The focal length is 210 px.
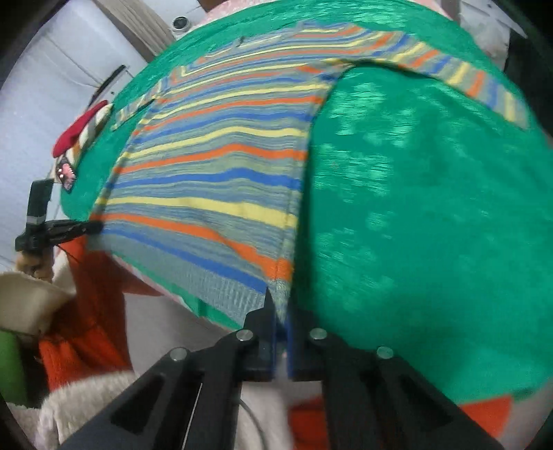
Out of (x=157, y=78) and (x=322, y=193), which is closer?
(x=322, y=193)

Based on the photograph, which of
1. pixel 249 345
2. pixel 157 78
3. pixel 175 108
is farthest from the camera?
pixel 157 78

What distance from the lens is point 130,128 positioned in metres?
0.352

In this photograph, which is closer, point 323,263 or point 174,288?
point 323,263

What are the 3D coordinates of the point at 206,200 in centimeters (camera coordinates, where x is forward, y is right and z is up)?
(18.1, -6.7, 3.3)

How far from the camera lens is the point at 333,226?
0.142 metres

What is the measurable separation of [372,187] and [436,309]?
0.096m

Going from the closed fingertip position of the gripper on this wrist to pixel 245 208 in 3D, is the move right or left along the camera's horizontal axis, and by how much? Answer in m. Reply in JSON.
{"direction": "left", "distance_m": 0.028}

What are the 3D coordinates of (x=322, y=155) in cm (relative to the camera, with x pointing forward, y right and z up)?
(16.2, 3.4, 6.6)

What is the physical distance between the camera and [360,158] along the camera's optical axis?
5.92 inches

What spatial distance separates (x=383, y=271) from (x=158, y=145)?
319 mm

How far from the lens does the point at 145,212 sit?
0.215 meters

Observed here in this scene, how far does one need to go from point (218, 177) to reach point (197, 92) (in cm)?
22.5

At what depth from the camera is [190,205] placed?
18.7 centimetres

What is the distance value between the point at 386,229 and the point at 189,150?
8.62 inches

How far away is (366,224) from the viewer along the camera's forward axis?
5.31 inches

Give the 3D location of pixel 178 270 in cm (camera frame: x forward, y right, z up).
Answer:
(17.5, -9.2, -3.0)

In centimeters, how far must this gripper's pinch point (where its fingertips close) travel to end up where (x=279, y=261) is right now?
2.2

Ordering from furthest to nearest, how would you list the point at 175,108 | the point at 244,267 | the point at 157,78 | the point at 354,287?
the point at 157,78 → the point at 175,108 → the point at 244,267 → the point at 354,287

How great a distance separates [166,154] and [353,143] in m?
0.227

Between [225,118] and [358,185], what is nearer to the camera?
[358,185]

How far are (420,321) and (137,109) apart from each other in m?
0.669

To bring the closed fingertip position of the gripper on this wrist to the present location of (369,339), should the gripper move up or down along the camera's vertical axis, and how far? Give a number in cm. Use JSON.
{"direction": "down", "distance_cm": 2.6}

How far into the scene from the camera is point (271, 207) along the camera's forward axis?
15.3cm

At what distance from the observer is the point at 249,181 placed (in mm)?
169

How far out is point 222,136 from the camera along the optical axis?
201 mm

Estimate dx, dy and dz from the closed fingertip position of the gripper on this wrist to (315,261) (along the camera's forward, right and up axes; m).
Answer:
(0.010, 0.022, 0.021)
